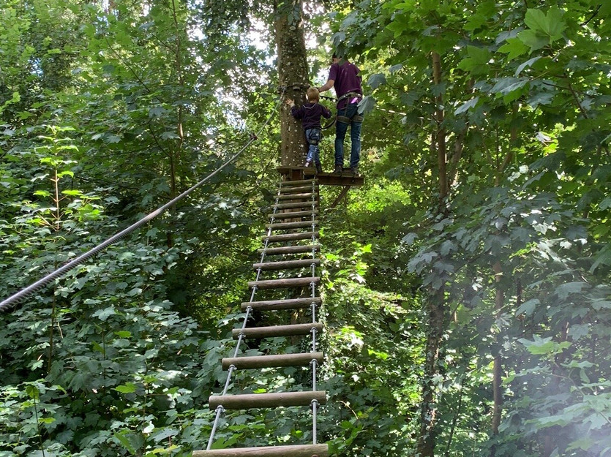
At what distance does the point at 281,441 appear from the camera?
318 cm

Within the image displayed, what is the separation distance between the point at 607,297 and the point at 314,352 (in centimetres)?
154

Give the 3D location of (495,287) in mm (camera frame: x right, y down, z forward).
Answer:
(1124, 349, 3129)

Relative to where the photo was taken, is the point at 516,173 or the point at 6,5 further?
the point at 6,5

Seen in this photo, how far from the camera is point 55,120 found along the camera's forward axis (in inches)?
219

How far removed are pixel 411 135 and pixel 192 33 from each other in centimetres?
345

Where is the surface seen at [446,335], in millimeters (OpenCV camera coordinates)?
(1041, 791, 3921)

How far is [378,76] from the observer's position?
3.23 metres

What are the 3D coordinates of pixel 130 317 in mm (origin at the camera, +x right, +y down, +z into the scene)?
(-1201, 612, 3718)

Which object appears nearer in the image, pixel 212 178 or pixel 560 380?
pixel 560 380

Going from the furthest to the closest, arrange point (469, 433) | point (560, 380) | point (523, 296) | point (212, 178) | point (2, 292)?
point (212, 178) > point (469, 433) > point (2, 292) > point (523, 296) > point (560, 380)

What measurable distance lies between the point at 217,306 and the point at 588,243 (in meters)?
4.47

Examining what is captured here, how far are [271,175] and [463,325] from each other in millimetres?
3978

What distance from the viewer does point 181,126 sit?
17.8 ft

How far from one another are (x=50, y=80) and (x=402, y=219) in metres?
5.07

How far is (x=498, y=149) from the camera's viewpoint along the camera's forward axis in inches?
167

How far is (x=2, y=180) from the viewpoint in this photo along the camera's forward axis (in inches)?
164

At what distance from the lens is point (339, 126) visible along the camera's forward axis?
5.93m

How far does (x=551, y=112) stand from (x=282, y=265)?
252cm

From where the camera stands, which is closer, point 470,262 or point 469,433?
point 470,262

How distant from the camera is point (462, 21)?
283 cm

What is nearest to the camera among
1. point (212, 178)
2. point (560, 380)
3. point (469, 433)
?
point (560, 380)

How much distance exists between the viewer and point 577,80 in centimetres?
212
